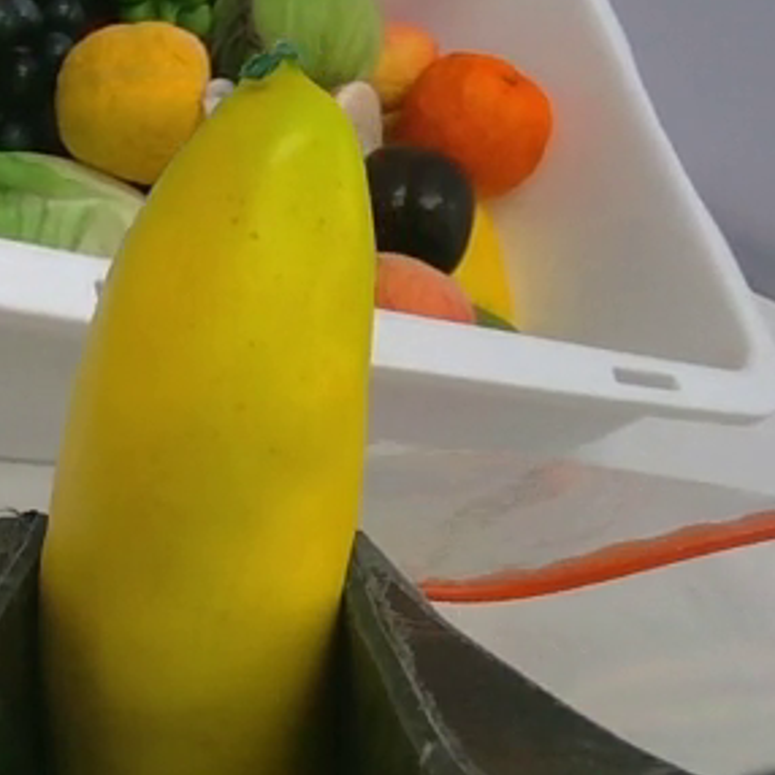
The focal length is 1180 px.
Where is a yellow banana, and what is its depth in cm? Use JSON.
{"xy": [215, 429], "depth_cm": 10.3}
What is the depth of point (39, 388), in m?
0.378
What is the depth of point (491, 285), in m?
0.583
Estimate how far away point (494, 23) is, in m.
0.629
